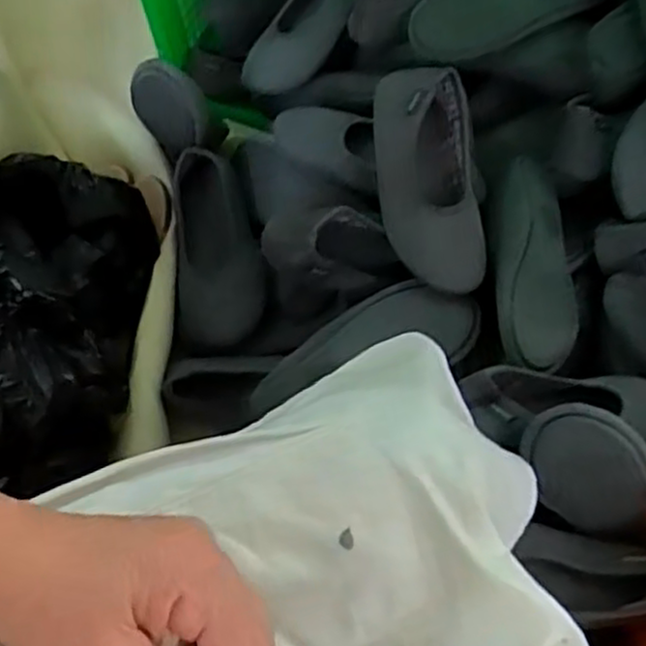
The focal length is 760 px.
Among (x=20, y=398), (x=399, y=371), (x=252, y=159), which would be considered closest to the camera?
(x=399, y=371)

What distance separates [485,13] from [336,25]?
0.575ft

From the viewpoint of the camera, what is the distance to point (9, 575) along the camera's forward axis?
0.874ft

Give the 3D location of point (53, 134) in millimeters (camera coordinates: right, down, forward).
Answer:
(-314, -219, 884)

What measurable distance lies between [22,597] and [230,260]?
596 millimetres

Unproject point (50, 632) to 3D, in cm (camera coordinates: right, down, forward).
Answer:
(-9.4, 10.7, 25.8)

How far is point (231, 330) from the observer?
824 millimetres

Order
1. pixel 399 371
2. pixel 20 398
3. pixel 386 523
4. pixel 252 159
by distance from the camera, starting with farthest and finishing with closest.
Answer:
pixel 252 159
pixel 20 398
pixel 399 371
pixel 386 523

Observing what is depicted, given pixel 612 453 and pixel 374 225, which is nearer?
pixel 612 453

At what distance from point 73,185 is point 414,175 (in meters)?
0.350

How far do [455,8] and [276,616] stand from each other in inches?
28.27

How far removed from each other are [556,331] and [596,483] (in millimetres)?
172

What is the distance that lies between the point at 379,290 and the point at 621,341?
0.264m

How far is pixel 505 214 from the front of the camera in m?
0.755

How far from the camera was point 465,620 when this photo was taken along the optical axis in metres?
0.401

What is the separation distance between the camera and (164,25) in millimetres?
1005

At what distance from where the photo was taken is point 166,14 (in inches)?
38.88

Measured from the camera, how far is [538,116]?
0.856 m

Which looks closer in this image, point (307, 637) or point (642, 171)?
point (307, 637)

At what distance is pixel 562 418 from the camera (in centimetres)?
60.1

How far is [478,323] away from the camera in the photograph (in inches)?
29.00

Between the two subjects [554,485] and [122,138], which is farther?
[122,138]

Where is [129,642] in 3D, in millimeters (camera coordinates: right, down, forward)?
(-67, 110, 259)
